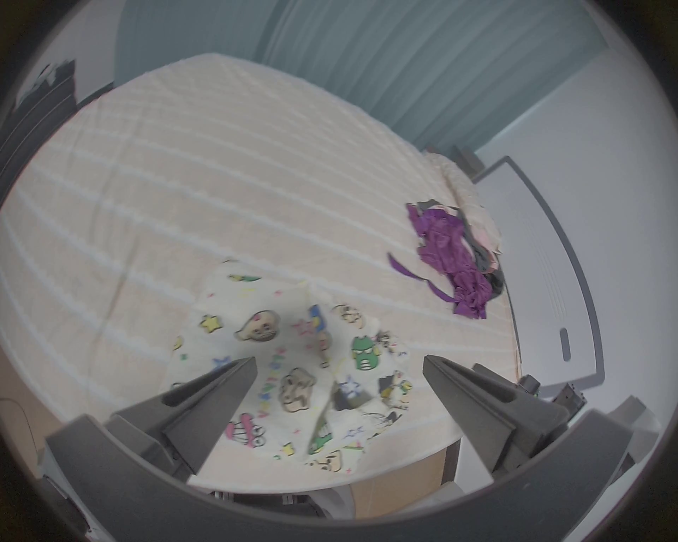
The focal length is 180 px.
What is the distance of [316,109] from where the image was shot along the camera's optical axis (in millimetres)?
569

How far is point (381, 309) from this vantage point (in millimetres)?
328

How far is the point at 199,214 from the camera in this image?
229mm

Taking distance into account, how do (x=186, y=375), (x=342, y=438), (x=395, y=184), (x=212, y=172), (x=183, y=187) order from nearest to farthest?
(x=186, y=375), (x=342, y=438), (x=183, y=187), (x=212, y=172), (x=395, y=184)

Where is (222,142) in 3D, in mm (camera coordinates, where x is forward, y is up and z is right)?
(298, 275, -247)

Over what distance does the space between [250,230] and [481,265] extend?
0.630 metres

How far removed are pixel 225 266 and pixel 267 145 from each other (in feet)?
1.070

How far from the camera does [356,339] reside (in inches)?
9.44

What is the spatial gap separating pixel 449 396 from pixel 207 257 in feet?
0.930

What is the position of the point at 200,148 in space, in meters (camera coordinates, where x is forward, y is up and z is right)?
(0.267, 0.245, -0.274)

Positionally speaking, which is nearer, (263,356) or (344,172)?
(263,356)

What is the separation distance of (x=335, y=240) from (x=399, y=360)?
24.1cm

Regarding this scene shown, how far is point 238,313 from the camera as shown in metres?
0.186

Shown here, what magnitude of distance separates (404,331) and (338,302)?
0.511ft

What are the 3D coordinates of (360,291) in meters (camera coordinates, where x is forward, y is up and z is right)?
(0.320, -0.035, 0.039)

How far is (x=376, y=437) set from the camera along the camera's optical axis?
8.84 inches

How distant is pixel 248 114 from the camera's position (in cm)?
37.5

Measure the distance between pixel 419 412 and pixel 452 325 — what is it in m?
0.246

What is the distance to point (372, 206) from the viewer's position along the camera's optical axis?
445 mm

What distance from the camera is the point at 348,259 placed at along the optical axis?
334 millimetres

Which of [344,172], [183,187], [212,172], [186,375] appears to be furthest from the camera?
[344,172]

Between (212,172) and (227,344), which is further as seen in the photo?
(212,172)

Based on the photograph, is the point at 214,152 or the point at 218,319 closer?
the point at 218,319
